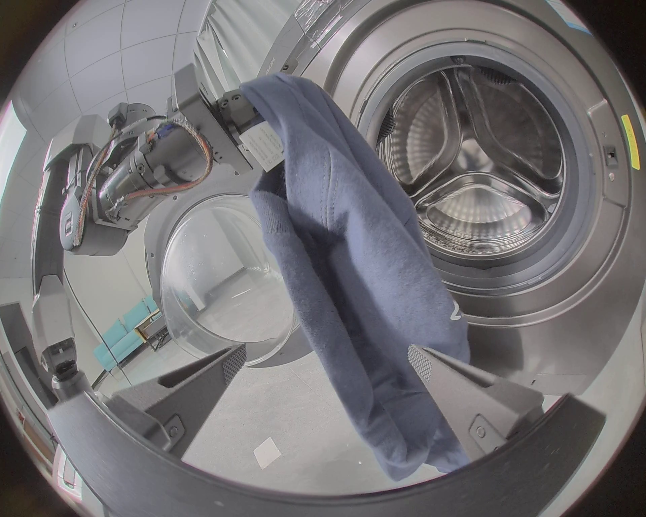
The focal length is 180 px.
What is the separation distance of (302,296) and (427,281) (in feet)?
0.210

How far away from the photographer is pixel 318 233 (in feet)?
0.317

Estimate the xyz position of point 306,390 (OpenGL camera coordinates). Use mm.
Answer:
(-61, -460, -514)

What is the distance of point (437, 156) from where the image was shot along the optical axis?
0.369m

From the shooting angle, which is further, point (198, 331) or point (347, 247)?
point (198, 331)

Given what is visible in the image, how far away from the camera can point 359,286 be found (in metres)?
0.100

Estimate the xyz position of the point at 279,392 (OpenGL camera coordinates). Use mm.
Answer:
(-166, -506, -545)

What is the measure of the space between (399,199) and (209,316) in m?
0.388

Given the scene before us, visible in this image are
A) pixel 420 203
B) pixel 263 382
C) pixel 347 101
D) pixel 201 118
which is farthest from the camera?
pixel 263 382

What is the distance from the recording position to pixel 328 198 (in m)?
0.083

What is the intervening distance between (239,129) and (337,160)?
0.096m

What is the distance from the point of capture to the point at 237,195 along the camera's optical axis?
0.265 metres

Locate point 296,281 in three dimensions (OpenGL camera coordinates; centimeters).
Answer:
(-1.3, -1.1, -8.1)

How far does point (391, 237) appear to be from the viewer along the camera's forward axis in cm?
8.1

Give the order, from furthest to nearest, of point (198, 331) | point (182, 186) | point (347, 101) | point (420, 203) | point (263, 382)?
1. point (263, 382)
2. point (420, 203)
3. point (198, 331)
4. point (347, 101)
5. point (182, 186)

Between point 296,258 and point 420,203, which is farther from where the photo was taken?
point 420,203

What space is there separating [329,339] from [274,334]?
307mm

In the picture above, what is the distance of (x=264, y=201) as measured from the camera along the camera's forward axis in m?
0.088

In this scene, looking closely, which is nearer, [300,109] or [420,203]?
[300,109]

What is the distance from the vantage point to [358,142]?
0.123 m

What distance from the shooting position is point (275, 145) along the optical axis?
0.100m

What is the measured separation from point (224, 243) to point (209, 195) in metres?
0.088

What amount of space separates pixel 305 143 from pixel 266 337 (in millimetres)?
367
